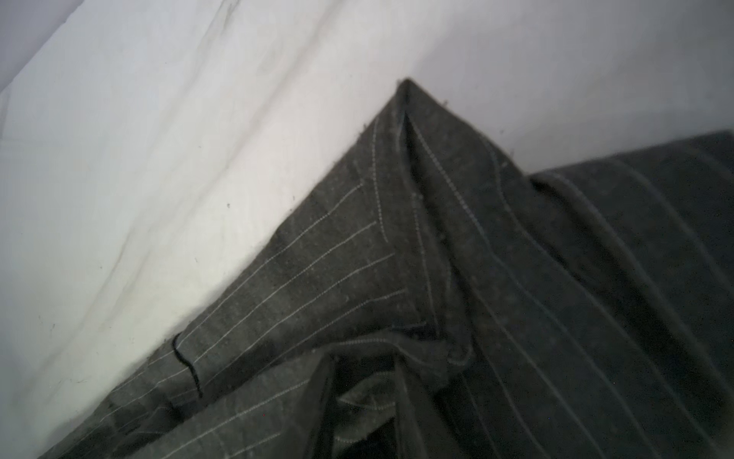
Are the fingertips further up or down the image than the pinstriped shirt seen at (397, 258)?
down
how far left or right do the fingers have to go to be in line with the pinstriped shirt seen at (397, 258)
right by 0.5 in
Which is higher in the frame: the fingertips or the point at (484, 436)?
the fingertips
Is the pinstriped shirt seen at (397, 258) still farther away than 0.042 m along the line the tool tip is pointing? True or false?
false
